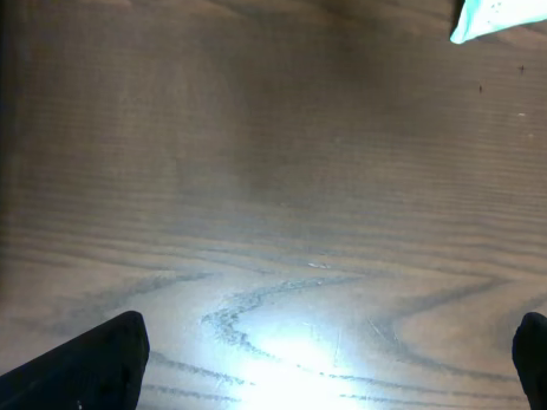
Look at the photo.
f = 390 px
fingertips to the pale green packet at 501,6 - 0.295 meters
